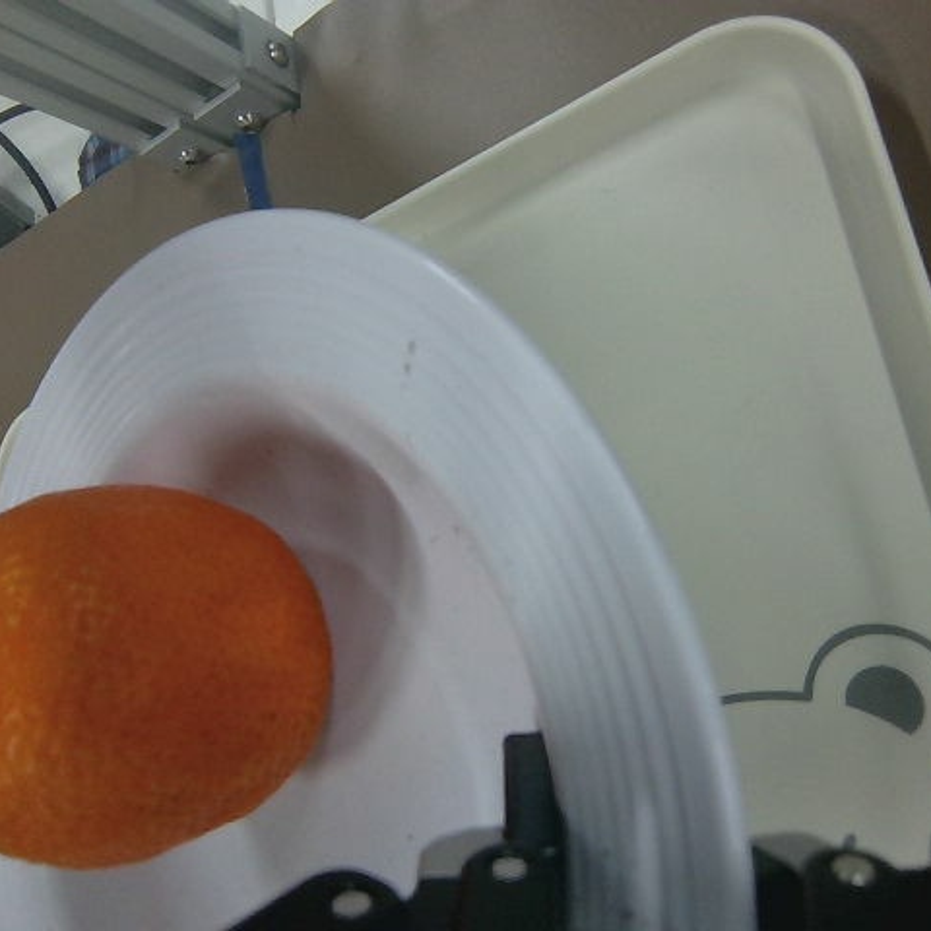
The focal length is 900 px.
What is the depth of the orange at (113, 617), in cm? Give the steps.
True size ≈ 7.8 cm
Edge pixels: (97, 487), (143, 858)
Apparent size = √((143 - 97)² + (858 - 487)²) = 374 px
Depth = focal length × true size / apparent size = 900 × 7.8 / 374 = 18.8 cm
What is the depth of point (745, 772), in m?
0.223
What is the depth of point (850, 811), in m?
0.209
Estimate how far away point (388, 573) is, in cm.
19.8
